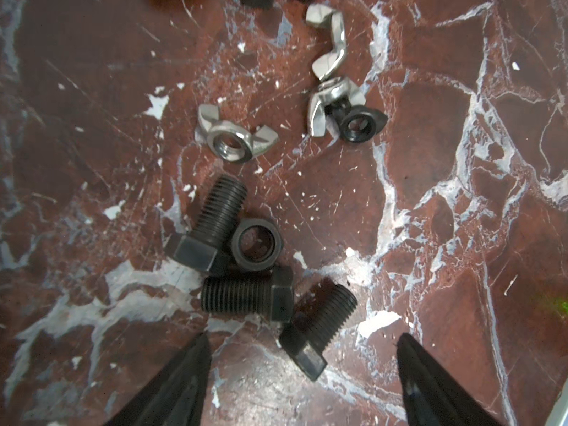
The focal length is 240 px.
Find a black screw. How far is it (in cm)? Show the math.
Location: (304, 343)
Edges: (293, 360), (355, 298)
Size in pixels = √((355 - 293)² + (360 - 298)²) = 88 px
True size ≈ 4.0 cm
Distance from the camera = focal length · true size / size in pixels = 240 · 4.0 / 88 = 10.9 cm
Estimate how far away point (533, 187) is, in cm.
17.8
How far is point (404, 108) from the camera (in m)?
0.151
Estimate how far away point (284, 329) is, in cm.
11.4
